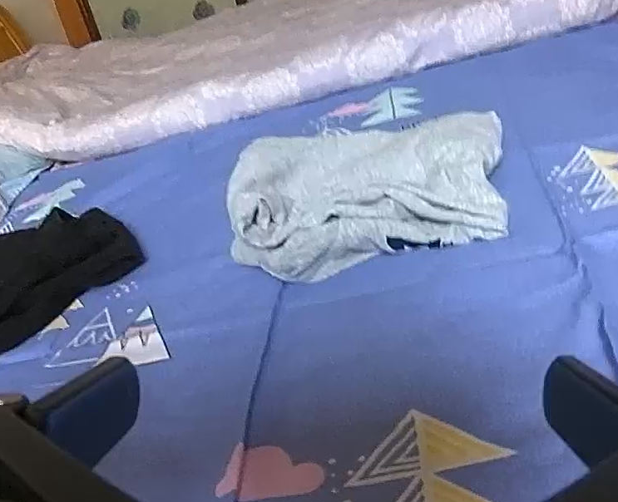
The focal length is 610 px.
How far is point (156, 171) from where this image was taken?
95.8 centimetres

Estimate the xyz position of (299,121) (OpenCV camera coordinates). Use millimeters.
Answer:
(-15, -199, 947)

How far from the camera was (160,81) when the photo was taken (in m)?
1.282

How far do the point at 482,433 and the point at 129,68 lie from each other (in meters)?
1.411

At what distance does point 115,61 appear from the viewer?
5.272ft

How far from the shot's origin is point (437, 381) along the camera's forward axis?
1.237 feet

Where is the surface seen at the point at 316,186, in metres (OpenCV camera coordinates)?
(0.007, -0.059, 0.570)

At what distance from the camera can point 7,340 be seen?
0.602 meters

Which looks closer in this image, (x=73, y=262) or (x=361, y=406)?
(x=361, y=406)

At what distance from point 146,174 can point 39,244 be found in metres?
0.295

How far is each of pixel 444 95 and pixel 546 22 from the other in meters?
0.255

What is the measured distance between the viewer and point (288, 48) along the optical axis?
113.9cm

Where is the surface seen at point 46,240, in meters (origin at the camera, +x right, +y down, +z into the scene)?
(-0.318, -0.010, 0.707)

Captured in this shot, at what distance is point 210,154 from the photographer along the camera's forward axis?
0.946 metres

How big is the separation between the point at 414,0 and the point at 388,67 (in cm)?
22.6

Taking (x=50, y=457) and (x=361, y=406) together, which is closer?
(x=50, y=457)

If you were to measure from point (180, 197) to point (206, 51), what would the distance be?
70.9 cm

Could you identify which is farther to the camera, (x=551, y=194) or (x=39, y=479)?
(x=551, y=194)

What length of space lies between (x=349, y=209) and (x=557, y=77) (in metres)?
0.444

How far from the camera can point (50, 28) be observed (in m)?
2.199

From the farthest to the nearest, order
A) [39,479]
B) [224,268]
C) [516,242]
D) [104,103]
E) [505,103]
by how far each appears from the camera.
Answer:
[104,103], [505,103], [224,268], [516,242], [39,479]

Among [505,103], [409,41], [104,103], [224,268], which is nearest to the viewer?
[224,268]

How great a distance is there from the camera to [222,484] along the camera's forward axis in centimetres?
35.0
